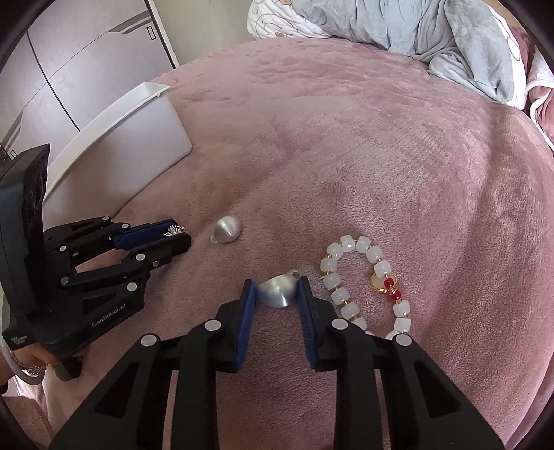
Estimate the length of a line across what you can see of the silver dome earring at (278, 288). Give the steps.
Real size ≈ 1.8 cm
Opposite edges: (275, 276), (283, 307)
Size in the image = √((283 - 275)² + (307 - 276)²) = 32 px
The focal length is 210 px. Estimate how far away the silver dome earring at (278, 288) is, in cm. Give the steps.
Depth = focal length × real size / size in the image = 210 × 1.8 / 32 = 11.8 cm
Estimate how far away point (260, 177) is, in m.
0.186
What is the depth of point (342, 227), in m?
0.137
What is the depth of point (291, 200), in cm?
16.1
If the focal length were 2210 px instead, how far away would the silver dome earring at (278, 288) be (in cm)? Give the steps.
Depth = focal length × real size / size in the image = 2210 × 1.8 / 32 = 124.3 cm
